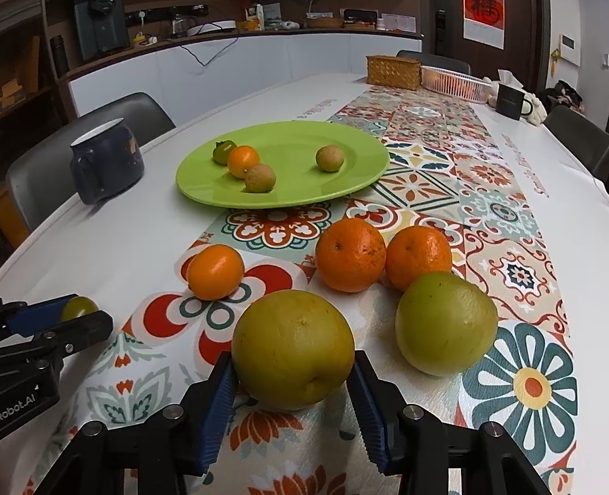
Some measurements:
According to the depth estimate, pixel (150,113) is 49.7 cm from the camera.
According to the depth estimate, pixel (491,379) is 11.7 cm from the camera.
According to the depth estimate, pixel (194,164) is 29.3 cm from the camera.
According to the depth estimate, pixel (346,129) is 33.8 cm from the camera.
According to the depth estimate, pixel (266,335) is 9.7 cm from the camera.
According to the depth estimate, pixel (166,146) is 42.4 cm from the camera.
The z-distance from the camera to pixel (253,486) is 8.8 cm.
